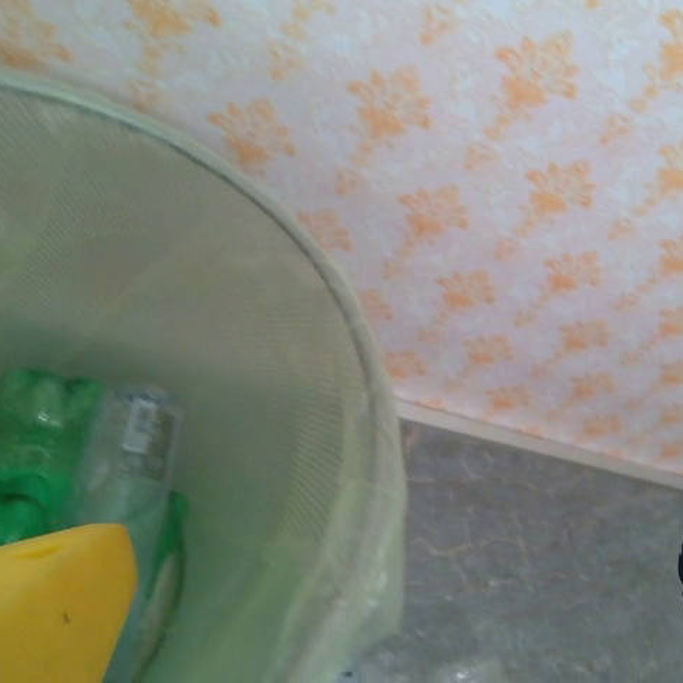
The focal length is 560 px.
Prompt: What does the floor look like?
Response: Grey with a marbled, veined look

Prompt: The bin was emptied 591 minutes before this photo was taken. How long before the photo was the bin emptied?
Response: 591 minutes

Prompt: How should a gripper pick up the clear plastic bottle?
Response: Gently, so it doesn't get crushed

Prompt: How far past the fingertips, in the pointing direction, is the green bottle located at (27, 429) in cm? Return JSON.
Response: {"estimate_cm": 19.2}

Prompt: Forward distance along the gripper's axis, fingertips to the bin located at (353, 357) in cm? Return JSON.
Response: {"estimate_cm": 13.8}

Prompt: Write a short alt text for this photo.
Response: A lined bin holding plastic bottles stands on a grey floor beside a wall with an orange floral pattern.

